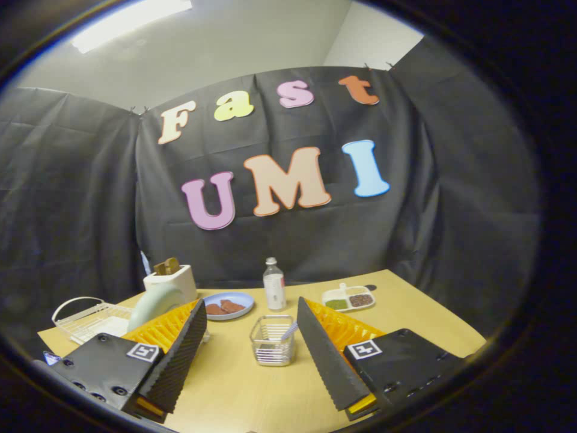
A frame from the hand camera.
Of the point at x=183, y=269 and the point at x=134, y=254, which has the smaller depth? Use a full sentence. Out of the point at x=183, y=269 and the point at x=134, y=254, closest to the camera is the point at x=183, y=269.
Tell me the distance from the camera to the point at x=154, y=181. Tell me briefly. The point at x=154, y=181 appears at a camera distance of 39.1in.
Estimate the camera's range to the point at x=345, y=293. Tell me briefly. From the lens, the point at x=345, y=293 is about 23.5in away.
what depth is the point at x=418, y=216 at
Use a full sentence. The range from the camera to the point at x=418, y=216 is 32.2in.
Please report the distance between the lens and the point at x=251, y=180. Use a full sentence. As far as I can tell, the point at x=251, y=180 is 37.6in from the camera.
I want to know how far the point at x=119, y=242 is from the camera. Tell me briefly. The point at x=119, y=242 is at a depth of 33.3in.
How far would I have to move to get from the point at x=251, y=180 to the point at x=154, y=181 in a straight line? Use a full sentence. The distance from the point at x=251, y=180 to the point at x=154, y=181 is 25.1in.
